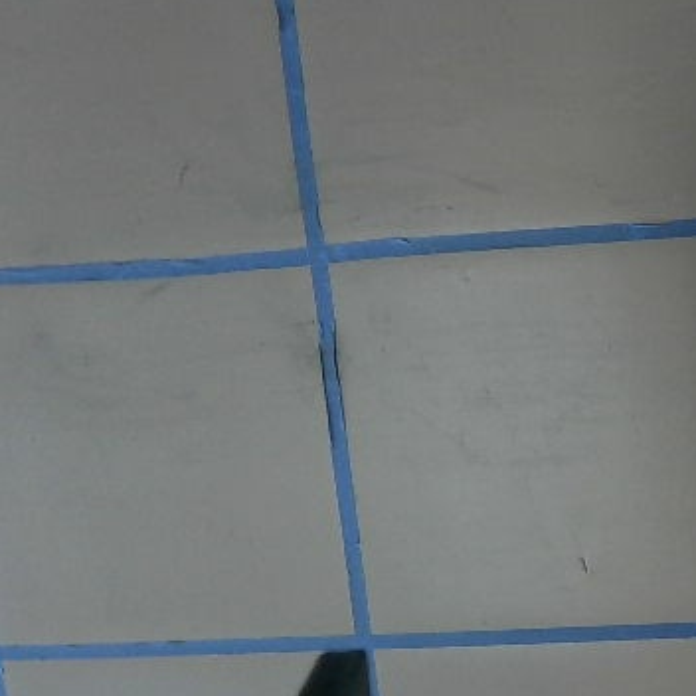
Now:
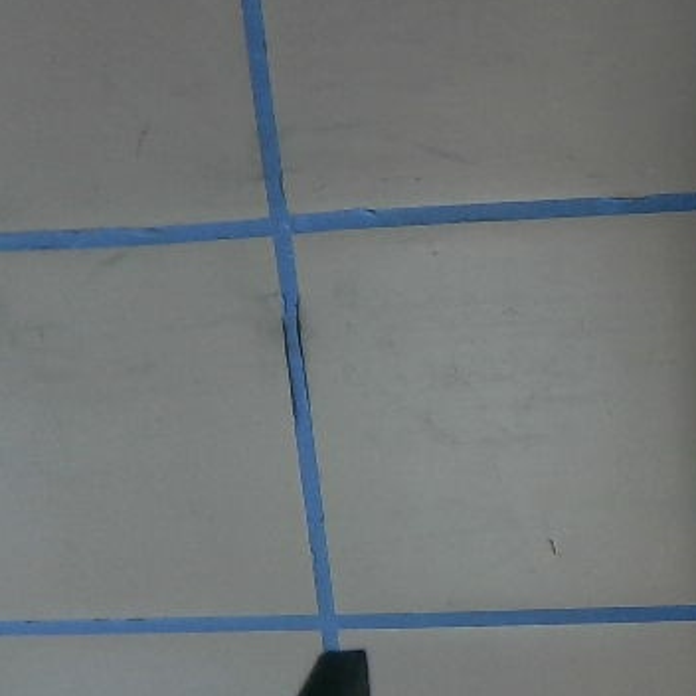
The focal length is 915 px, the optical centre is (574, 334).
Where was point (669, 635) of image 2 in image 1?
out of view
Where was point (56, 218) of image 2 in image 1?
[101, 251]
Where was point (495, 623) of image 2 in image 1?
[528, 641]
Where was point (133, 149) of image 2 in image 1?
[175, 183]
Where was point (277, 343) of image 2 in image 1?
[314, 369]
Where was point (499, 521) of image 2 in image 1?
[531, 540]
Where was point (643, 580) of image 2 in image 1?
[673, 597]
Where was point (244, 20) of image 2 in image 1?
[282, 59]
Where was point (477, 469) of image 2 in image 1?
[509, 489]
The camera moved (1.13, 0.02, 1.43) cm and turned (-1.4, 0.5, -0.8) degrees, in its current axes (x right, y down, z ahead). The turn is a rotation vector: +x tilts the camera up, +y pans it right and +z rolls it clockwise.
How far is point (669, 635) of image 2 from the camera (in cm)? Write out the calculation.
Same point in image 1: out of view, so can't triangulate
Depth by eye ≈ 53.8 cm
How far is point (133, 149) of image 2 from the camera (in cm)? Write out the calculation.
Same point in image 1: (175, 183)
Lens distortion: small
Without the rotation = (175, 183) rotated by (1.4, -0.5, 0.8) degrees = (166, 154)
Disparity in x = 166 - 133 = 33 px
Pixels from centre = 166 - 574 = -408 px
Depth = (focal length · move right - pixels from centre · move ahead) / disparity = (915 · 1.13 - (-408) · 1.43) / 33 = (1033.95 - (-583.44)) / 33 = 1617.39 / 33 = 49.0 cm
